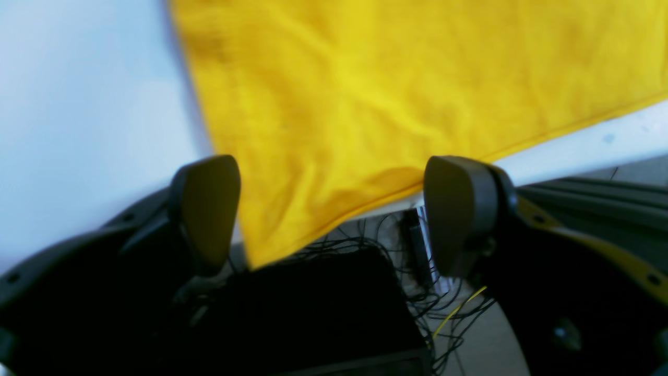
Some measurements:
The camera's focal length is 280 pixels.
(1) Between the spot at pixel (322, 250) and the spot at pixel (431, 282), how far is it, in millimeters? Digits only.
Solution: 354
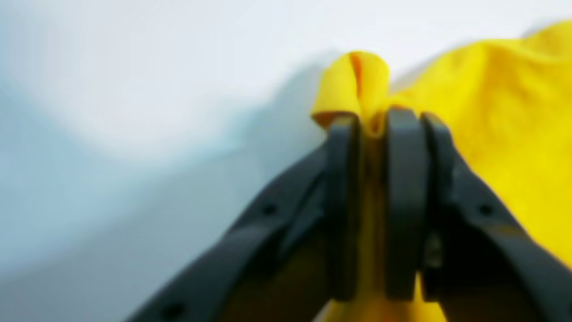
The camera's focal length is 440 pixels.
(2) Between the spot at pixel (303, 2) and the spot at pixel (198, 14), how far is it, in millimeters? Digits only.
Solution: 29
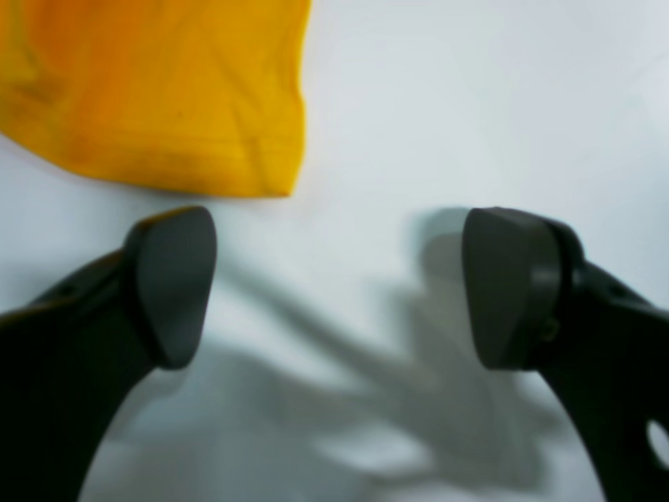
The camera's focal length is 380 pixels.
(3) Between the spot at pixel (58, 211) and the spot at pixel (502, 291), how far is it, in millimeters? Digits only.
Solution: 160
